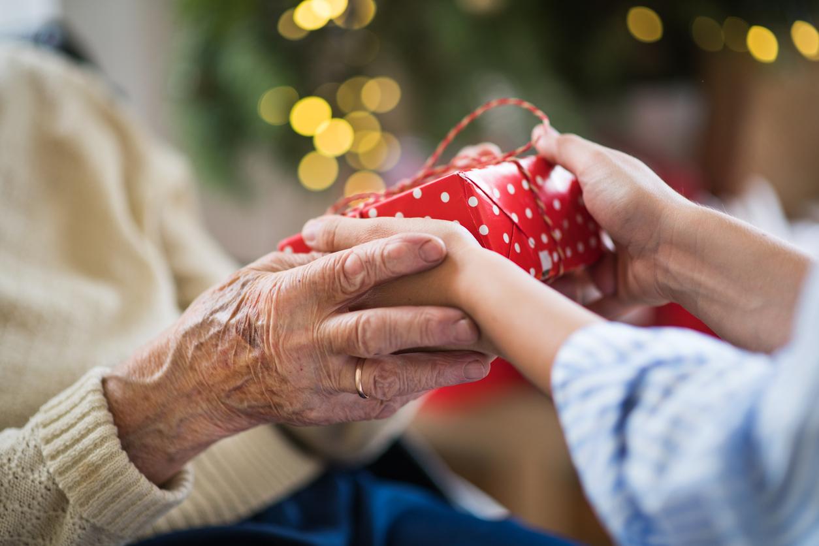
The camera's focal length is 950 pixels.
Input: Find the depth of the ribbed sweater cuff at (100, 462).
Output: The ribbed sweater cuff at (100, 462) sits about 18.0 inches away.
